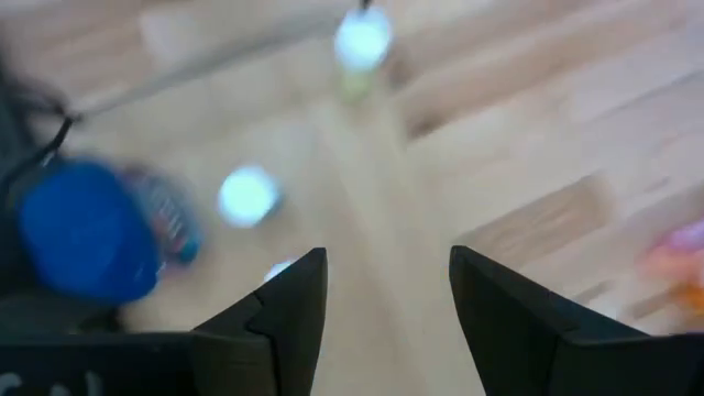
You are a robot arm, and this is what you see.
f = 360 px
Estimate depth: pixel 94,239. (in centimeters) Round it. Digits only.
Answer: 15
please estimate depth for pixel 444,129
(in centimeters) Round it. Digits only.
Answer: 30
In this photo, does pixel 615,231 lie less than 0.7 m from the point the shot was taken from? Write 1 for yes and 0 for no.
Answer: 1
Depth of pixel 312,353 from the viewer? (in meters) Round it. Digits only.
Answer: 0.09
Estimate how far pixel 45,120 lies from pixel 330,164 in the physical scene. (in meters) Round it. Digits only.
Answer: 0.23
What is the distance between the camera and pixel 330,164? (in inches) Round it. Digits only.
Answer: 10
